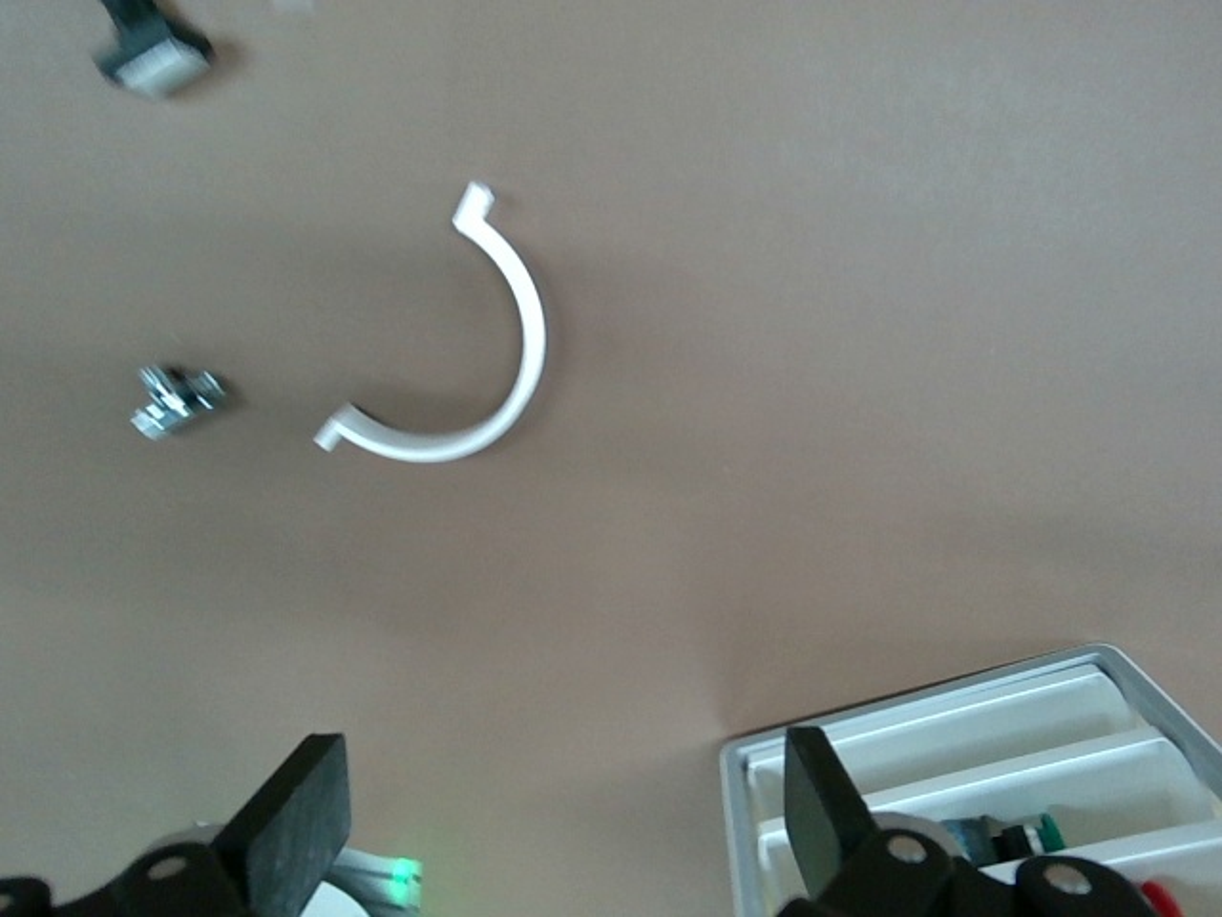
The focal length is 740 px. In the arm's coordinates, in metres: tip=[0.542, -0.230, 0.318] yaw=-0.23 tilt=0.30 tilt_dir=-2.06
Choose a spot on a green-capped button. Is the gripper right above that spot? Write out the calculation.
Green-capped button: at (1024, 835)
Spot straight below the gripper: (639, 374)
Gap right in the image ~ 0.236 m
Gap up in the image ~ -0.260 m
Image right, in the arm's axes = (cos(yaw), sin(yaw)) = (cos(-0.23), sin(-0.23)) = (0.974, -0.228)
Image up, in the arm's axes = (-sin(yaw), cos(yaw)) = (0.228, 0.974)
Move = gap right * image right + gap up * image up = 0.236 * (0.974, -0.228) + (-0.260) * (0.228, 0.974) = (0.171, -0.307) m
Target = tip + move = (0.542, -0.230) + (0.171, -0.307) = (0.713, -0.537) m
Length of the move = sqrt(0.171**2 + (-0.307)**2) = 0.351 m
Lined up (within 0.02 m)? 0.351 >= 0.02, so no
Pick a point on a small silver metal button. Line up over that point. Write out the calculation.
Small silver metal button: at (174, 398)
Spot straight below the gripper: (639, 374)
Gap right in the image ~ -0.299 m
Gap up in the image ~ -0.011 m
Image right, in the arm's axes = (cos(yaw), sin(yaw)) = (cos(-0.23), sin(-0.23)) = (0.974, -0.228)
Image up, in the arm's axes = (-sin(yaw), cos(yaw)) = (0.228, 0.974)
Move = gap right * image right + gap up * image up = -0.299 * (0.974, -0.228) + (-0.011) * (0.228, 0.974) = (-0.294, 0.057) m
Target = tip + move = (0.542, -0.230) + (-0.294, 0.057) = (0.248, -0.173) m
Length of the move = sqrt((-0.294)**2 + 0.057**2) = 0.299 m
Lined up already (within 0.02 m)? 0.299 >= 0.02, so no
